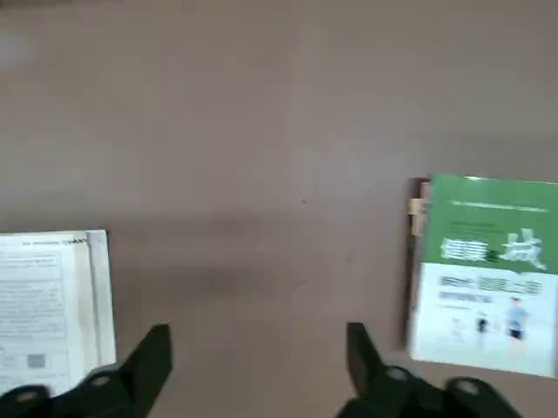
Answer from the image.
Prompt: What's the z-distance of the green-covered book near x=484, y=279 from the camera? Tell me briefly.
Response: The distance between the lens and the green-covered book near x=484, y=279 is 419 mm.

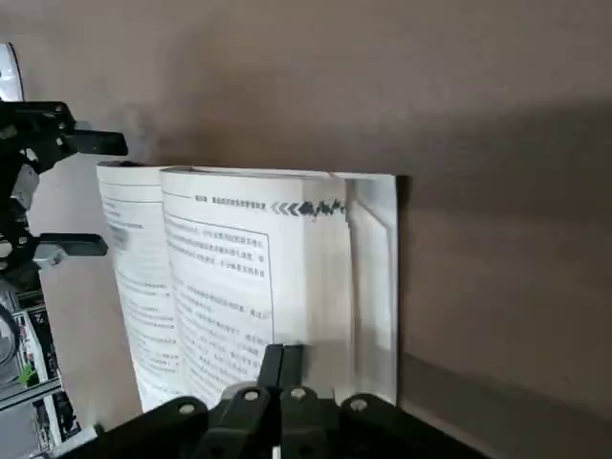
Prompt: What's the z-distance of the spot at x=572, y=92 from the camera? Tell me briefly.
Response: The distance between the lens and the spot at x=572, y=92 is 95 mm.

